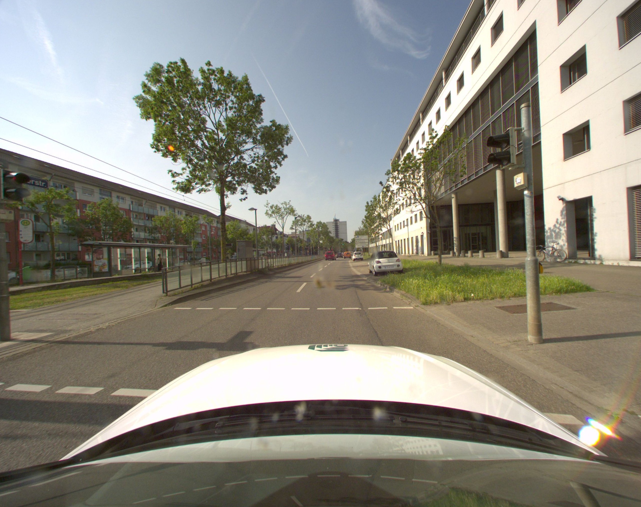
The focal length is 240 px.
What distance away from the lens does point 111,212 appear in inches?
1173

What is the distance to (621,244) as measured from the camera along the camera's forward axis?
985 cm

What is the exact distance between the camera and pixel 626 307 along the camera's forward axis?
466cm

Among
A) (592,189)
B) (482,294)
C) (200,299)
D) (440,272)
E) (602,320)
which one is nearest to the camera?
(602,320)

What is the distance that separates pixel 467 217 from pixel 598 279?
29.8m

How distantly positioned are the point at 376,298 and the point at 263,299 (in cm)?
378

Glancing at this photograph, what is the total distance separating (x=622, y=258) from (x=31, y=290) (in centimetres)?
2701

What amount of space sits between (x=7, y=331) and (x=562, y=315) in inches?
461

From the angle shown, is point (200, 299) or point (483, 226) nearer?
point (200, 299)

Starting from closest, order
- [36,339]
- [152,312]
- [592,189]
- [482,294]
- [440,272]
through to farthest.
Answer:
[36,339] → [482,294] → [152,312] → [440,272] → [592,189]

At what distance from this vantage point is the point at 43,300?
9.38 m

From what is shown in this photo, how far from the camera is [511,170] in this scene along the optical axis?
372 centimetres

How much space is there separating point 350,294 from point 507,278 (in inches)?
202

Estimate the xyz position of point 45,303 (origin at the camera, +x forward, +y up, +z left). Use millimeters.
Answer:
(8565, -1718, 9491)

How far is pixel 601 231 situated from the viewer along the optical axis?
34.8 ft

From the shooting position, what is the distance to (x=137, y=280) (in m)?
17.3

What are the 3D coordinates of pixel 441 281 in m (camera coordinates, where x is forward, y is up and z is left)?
(7.81, -0.89, -3.93)

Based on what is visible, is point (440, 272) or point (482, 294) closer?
point (482, 294)

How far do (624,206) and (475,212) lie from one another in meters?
26.4

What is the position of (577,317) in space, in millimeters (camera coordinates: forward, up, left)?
(4471, -1193, -4836)

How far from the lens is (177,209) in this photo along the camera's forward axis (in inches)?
2432

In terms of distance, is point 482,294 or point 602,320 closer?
point 602,320

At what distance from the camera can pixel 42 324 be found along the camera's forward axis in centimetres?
595
